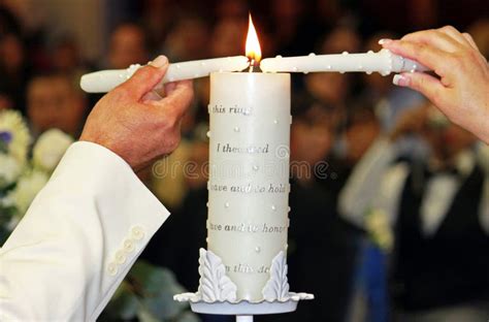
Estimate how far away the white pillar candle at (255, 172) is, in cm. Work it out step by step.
Edge pixels: (252, 73), (249, 301)
True span ≈ 31.4 cm
Span in pixels = √((252 − 249)² + (301 − 73)²) = 228 px
Focal length ≈ 1800 px
Distance from the camera = focal length × true span / span in pixels = 1800 × 31.4 / 228 = 247.9 cm
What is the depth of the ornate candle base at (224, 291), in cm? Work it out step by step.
Edge pixels: (176, 294), (313, 298)
True span ≈ 18.9 cm
Span in pixels = √((313 − 176)² + (298 − 294)²) = 137 px
Distance from the camera = focal length × true span / span in pixels = 1800 × 18.9 / 137 = 248.3 cm
